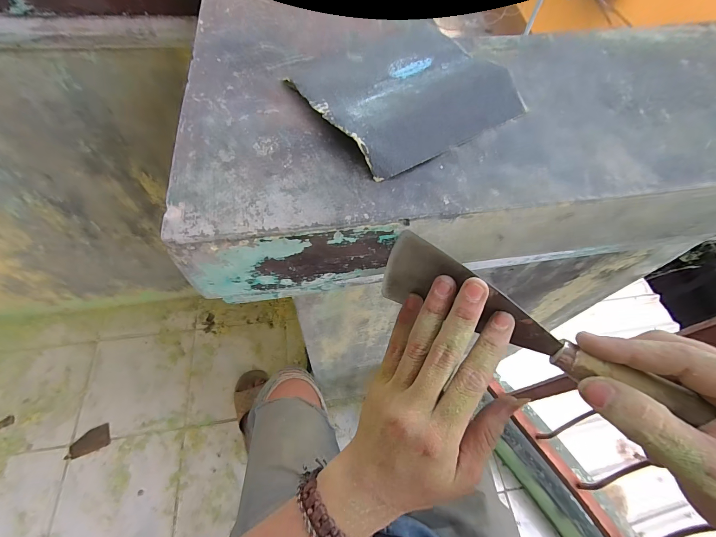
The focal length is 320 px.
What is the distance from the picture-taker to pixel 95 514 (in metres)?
0.839

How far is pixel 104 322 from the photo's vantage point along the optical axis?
1.053 meters

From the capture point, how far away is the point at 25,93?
53.7 centimetres

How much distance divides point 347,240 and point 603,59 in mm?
310

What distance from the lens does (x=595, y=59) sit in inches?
11.60

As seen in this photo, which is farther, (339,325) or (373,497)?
(339,325)

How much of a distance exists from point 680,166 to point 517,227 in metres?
0.126

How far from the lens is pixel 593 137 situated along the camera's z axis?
0.237 m

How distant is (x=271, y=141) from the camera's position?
21.4 centimetres

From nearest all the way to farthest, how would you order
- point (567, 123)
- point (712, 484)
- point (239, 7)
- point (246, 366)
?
point (712, 484), point (567, 123), point (239, 7), point (246, 366)

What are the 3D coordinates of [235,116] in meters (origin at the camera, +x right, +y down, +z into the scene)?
(-0.085, -0.106, 0.224)

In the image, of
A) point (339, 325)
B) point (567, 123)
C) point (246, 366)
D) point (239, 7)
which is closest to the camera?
point (567, 123)

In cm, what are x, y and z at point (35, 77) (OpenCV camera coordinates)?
(-51.6, -30.6, 51.4)

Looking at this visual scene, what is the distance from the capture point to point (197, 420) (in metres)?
0.937

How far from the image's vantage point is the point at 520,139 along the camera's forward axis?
9.10 inches

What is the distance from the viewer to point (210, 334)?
107.9 centimetres

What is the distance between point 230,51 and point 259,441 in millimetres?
521

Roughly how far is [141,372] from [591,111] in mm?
1252

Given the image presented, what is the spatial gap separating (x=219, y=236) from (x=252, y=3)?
0.902ft

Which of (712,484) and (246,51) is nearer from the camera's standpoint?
(712,484)

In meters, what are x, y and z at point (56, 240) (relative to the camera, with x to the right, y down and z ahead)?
(-0.775, -0.072, 0.825)

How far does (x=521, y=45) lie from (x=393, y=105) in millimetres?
182

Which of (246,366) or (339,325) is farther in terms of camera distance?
(246,366)
